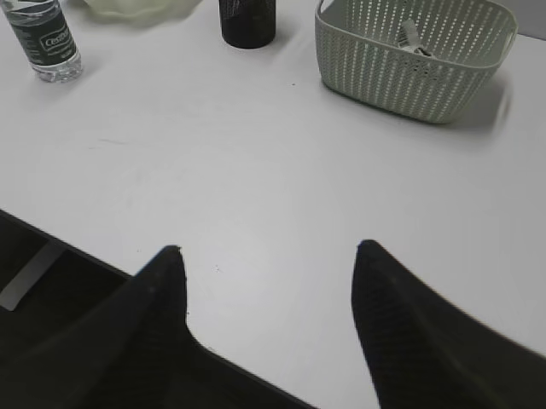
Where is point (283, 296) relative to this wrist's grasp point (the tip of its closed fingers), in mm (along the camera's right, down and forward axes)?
(9, 65, 230)

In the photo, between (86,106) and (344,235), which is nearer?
(344,235)

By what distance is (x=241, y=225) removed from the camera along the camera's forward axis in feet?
1.299

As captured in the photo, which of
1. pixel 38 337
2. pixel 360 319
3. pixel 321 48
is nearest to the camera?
pixel 360 319

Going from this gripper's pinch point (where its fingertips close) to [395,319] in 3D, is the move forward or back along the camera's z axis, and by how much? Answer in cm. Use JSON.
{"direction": "back", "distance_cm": 3.1}

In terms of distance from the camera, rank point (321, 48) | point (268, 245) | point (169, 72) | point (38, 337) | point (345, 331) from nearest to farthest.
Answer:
point (345, 331)
point (268, 245)
point (321, 48)
point (169, 72)
point (38, 337)

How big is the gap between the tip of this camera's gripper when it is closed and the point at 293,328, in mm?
231

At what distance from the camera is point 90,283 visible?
3.782 ft

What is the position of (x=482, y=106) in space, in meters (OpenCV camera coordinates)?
(0.248, -0.099, 0.504)

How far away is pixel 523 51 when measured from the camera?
576 millimetres

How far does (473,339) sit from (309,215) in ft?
1.081

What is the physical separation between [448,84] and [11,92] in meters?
0.506

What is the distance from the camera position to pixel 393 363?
9.2 centimetres

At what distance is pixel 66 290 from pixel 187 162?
890 mm

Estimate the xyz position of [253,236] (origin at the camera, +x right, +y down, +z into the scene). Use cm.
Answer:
(-1.9, 4.4, 38.8)

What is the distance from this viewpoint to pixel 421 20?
1.767 feet

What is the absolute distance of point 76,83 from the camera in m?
0.527

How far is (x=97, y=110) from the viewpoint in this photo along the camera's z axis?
497 millimetres

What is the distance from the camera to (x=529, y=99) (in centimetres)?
51.3

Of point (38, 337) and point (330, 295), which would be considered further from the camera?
point (38, 337)

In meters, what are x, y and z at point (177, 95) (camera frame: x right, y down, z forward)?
(-0.119, -0.115, 0.515)

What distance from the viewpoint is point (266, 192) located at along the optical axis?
42.0 cm

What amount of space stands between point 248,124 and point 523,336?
0.331 meters

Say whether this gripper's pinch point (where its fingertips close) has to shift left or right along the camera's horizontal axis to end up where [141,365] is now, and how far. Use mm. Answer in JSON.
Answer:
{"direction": "left", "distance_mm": 25}

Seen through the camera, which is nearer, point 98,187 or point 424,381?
point 424,381

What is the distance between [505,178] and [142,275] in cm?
43.0

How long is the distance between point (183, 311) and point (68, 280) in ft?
3.897
